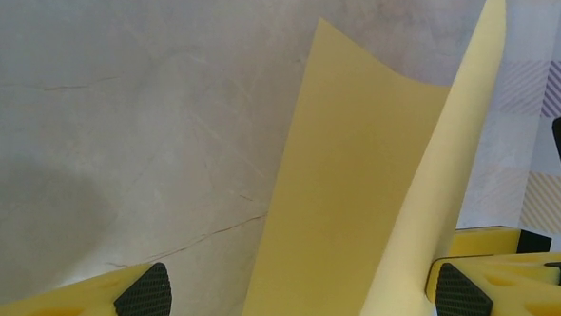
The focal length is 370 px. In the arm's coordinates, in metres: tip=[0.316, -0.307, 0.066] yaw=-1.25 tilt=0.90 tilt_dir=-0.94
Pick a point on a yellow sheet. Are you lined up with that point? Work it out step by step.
Yellow sheet: at (364, 121)
Where the gripper would land if lowered straight down: (193, 231)
Offset right in the image ~ 0.089 m
Offset up in the image ~ 0.025 m
Image right, in the arm's axes = (cos(yaw), sin(yaw)) = (cos(-1.25), sin(-1.25)) = (0.315, -0.949)
Image up, in the arm's axes = (-sin(yaw), cos(yaw)) = (0.949, 0.315)
Move = offset right * image right + offset up * image up = 0.089 * (0.315, -0.949) + 0.025 * (0.949, 0.315) = (0.052, -0.077) m
Target = tip + move = (0.316, -0.307) + (0.052, -0.077) = (0.368, -0.384) m
Distance to move = sqrt(0.052**2 + (-0.077)**2) = 0.093 m
Lined up (within 0.02 m)? 0.093 >= 0.02, so no
